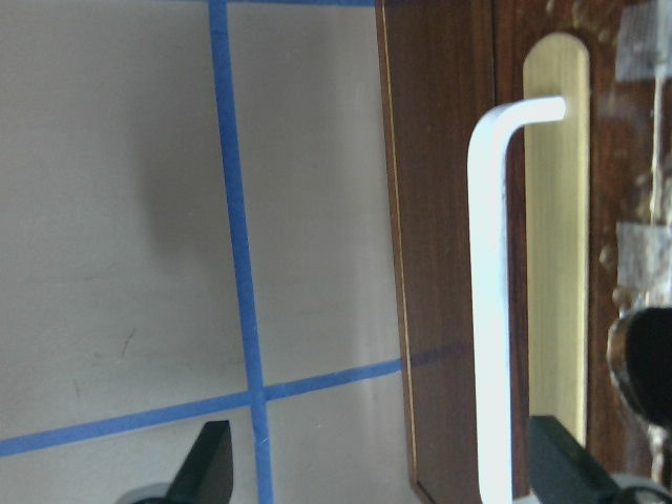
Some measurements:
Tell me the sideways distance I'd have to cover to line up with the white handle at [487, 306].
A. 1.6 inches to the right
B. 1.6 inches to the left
A.
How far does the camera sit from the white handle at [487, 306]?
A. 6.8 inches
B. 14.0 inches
A.
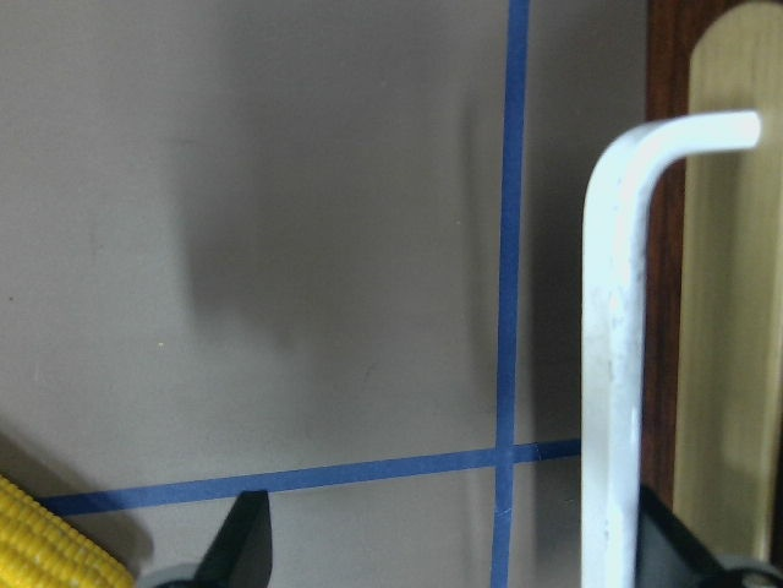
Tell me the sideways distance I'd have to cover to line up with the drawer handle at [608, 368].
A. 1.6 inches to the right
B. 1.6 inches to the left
A.
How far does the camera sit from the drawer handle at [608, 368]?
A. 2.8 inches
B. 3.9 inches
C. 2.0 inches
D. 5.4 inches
D.
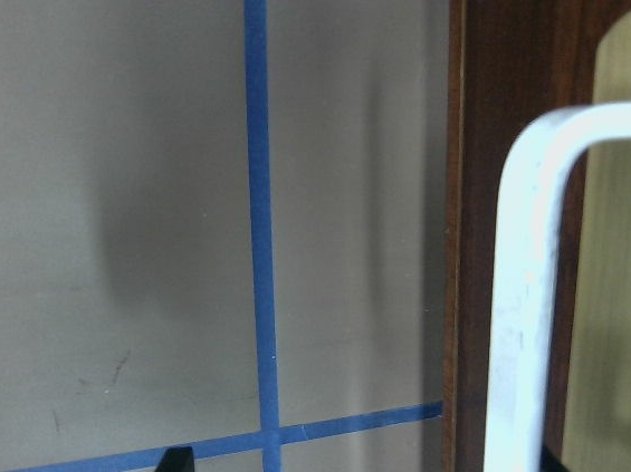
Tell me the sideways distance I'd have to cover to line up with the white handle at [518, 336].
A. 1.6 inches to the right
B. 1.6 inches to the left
A.
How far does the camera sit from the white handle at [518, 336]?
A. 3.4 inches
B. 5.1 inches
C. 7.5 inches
B.
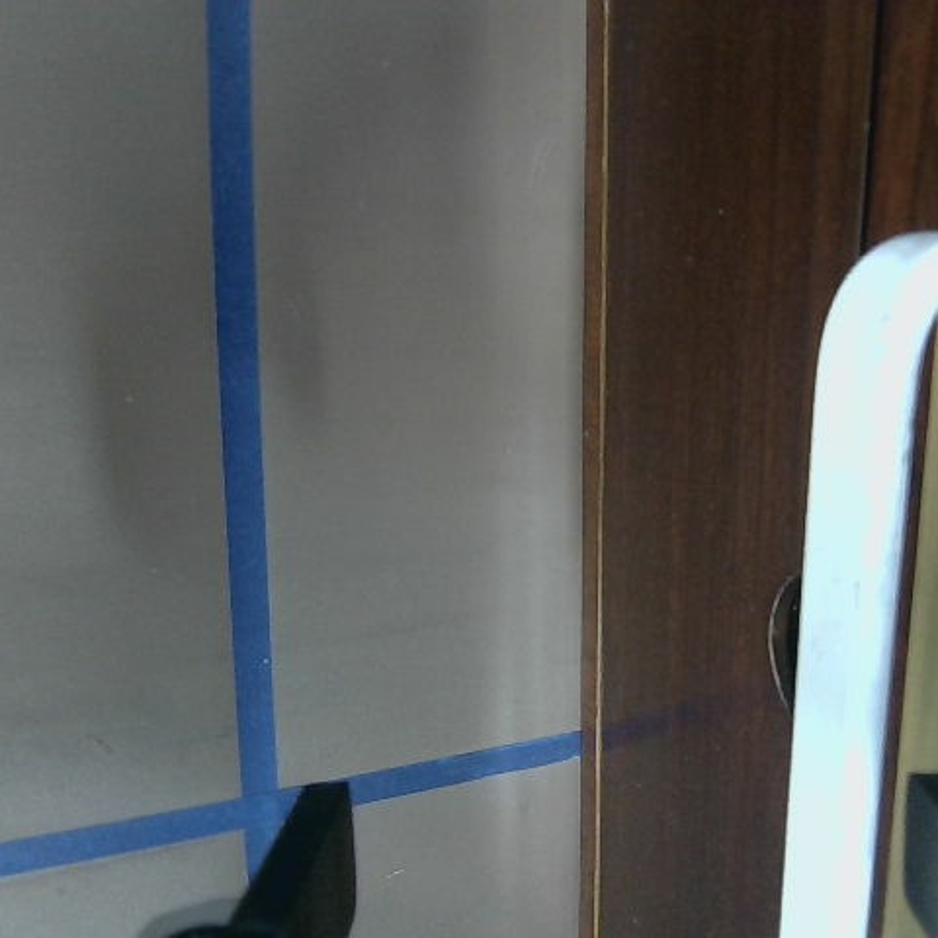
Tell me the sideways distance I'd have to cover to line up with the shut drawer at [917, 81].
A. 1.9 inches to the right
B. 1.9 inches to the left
A.
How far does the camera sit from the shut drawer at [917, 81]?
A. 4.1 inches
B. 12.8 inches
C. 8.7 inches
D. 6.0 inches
D.
